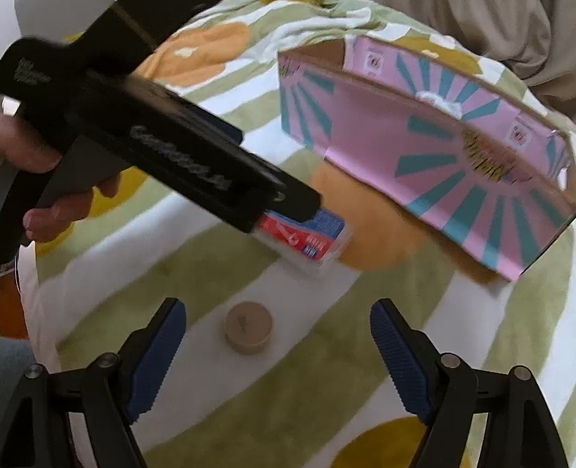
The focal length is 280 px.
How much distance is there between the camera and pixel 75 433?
0.13 m

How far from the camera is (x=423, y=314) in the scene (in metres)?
0.20

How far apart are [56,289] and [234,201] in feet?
0.82

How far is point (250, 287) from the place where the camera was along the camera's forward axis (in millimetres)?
228

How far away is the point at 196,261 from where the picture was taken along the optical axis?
9.33 inches

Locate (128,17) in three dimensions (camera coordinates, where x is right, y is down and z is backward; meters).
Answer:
(-0.051, -0.071, -0.060)

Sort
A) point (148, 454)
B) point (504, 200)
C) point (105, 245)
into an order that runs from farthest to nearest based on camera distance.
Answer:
point (105, 245) → point (504, 200) → point (148, 454)

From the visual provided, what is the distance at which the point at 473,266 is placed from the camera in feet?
0.71

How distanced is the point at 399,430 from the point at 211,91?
504 millimetres

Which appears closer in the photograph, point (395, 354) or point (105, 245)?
point (395, 354)

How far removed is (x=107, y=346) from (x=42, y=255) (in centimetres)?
15.1

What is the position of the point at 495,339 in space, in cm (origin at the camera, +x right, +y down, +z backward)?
(17.8, 9.0, -17.9)

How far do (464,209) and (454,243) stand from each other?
0.04m

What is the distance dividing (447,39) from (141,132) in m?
0.82

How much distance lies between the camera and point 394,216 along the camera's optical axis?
244 millimetres

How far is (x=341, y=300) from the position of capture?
214 millimetres

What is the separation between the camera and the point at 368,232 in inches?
9.39

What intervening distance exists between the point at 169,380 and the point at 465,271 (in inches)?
10.16

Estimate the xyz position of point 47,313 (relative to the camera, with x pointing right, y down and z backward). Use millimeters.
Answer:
(-233, 79, -192)

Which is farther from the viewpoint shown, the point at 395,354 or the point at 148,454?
the point at 148,454

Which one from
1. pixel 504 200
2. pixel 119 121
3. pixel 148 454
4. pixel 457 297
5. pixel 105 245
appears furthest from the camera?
pixel 105 245

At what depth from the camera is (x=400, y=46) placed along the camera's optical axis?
0.957ft

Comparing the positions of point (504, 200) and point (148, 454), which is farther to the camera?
point (504, 200)
